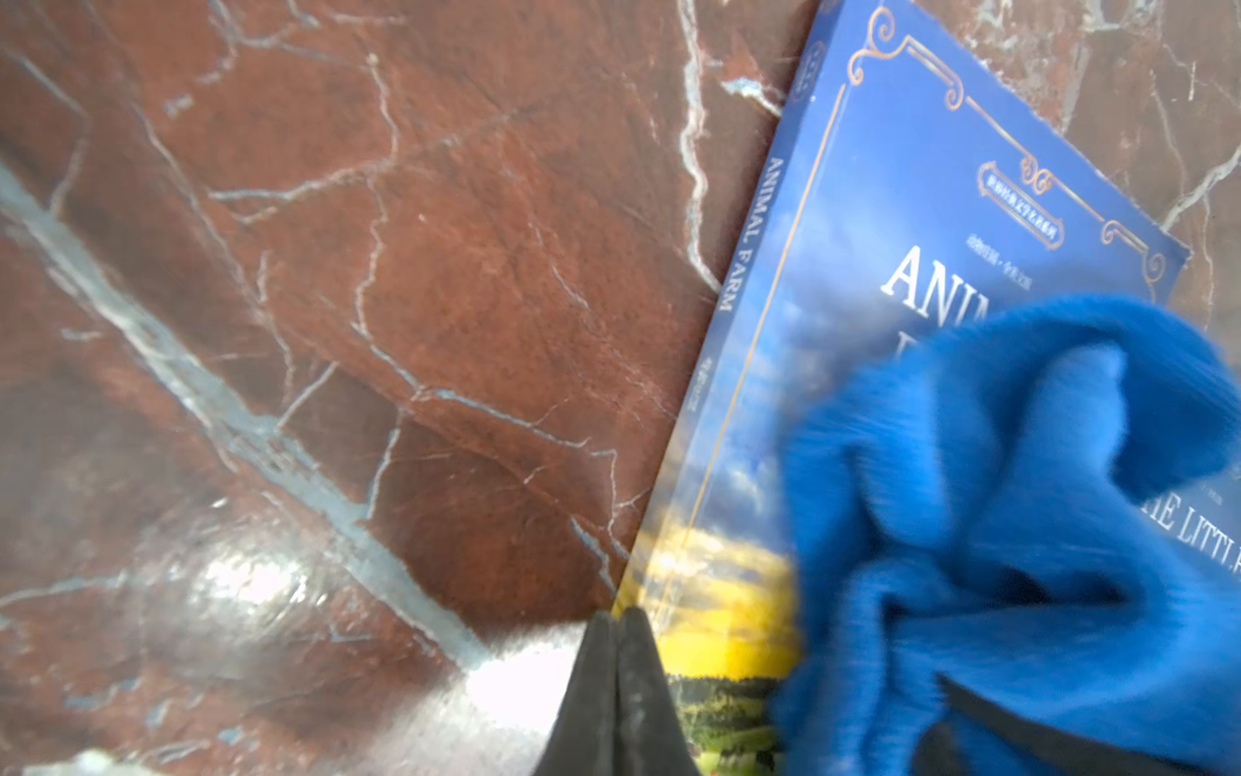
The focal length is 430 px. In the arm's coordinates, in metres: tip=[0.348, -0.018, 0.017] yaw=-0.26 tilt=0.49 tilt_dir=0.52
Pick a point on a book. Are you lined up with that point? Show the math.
Book: pixel (928, 214)
Where the gripper would land: (604, 605)
Error right in the image ~ 0.086 m
Error up in the image ~ 0.088 m
Image right, in the arm's axes = (cos(yaw), sin(yaw)) = (cos(-0.26), sin(-0.26)) = (0.966, -0.257)
Image up, in the arm's axes = (-sin(yaw), cos(yaw)) = (0.257, 0.966)
Move = error right * image right + error up * image up = 0.086 * (0.966, -0.257) + 0.088 * (0.257, 0.966) = (0.106, 0.063) m
Target = tip + move = (0.348, -0.018) + (0.106, 0.063) = (0.454, 0.045) m
Distance to move = sqrt(0.106**2 + 0.063**2) = 0.123 m
Lined up (within 0.02 m)? 0.123 >= 0.02, so no
